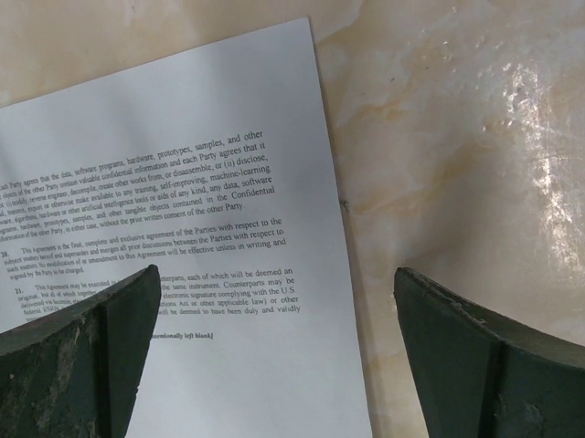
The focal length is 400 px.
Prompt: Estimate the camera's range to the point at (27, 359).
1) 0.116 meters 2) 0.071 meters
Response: 2

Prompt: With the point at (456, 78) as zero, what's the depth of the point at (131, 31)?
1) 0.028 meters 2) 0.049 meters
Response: 1

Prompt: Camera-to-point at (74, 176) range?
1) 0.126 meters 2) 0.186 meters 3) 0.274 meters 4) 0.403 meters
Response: 2

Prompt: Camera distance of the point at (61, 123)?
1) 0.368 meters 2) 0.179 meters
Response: 2

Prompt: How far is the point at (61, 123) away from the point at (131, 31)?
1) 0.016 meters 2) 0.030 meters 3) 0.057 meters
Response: 3

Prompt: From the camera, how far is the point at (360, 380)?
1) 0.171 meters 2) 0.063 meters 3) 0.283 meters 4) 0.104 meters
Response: 1

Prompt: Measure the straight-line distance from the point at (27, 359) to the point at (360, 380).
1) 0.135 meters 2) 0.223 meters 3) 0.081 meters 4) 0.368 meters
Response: 1

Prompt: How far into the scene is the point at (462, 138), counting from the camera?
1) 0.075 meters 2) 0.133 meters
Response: 2

